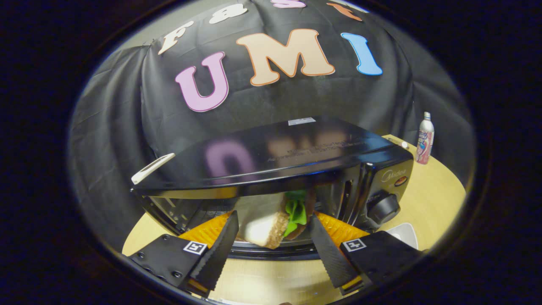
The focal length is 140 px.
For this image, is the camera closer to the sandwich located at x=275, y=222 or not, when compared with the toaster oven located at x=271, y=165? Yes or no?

no

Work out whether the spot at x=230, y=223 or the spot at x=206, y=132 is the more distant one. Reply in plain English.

Of the pair the spot at x=230, y=223 and the spot at x=206, y=132, the one farther out is the spot at x=206, y=132.

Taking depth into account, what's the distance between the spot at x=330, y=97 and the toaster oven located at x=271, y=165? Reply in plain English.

distance from the spot at x=330, y=97 to the toaster oven located at x=271, y=165 is roughly 553 millimetres

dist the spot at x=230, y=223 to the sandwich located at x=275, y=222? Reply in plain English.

The 3D distance between the spot at x=230, y=223 and the sandwich located at x=275, y=222 comes to 44 millimetres.

